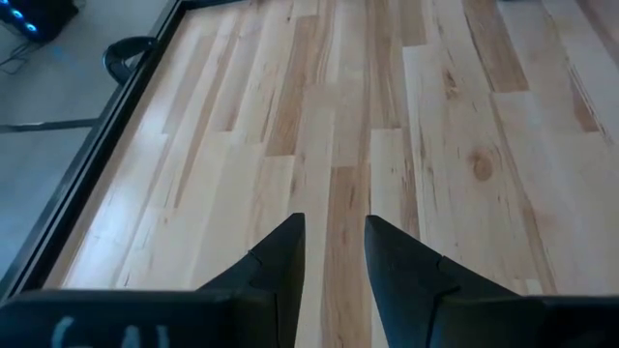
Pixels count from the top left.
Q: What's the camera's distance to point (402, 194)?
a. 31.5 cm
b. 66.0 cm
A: a
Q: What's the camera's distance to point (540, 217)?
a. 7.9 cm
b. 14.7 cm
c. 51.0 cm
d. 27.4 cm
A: d
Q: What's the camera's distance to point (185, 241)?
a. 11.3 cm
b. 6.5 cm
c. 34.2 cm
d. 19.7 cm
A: c
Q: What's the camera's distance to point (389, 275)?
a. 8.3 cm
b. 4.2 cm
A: a
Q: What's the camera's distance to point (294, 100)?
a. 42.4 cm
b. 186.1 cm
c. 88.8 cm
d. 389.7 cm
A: a
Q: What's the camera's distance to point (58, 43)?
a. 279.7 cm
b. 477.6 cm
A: a
